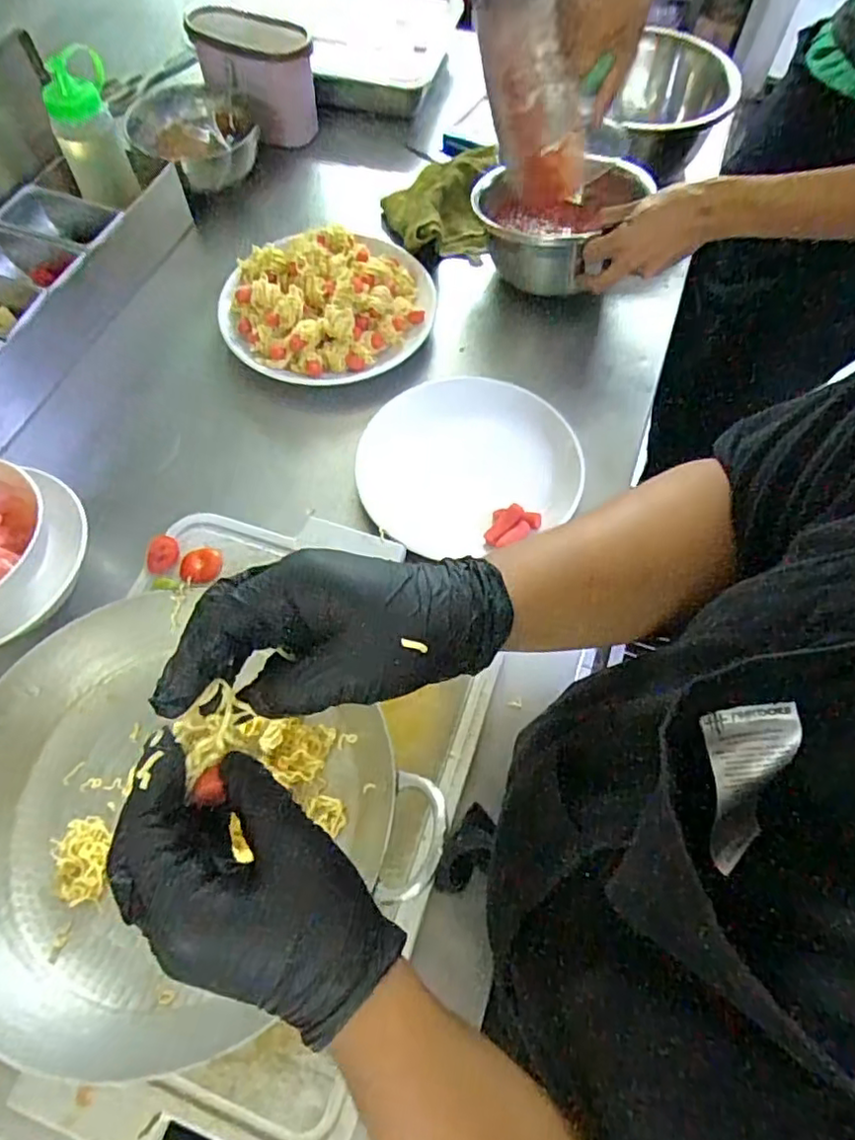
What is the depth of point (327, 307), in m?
0.734
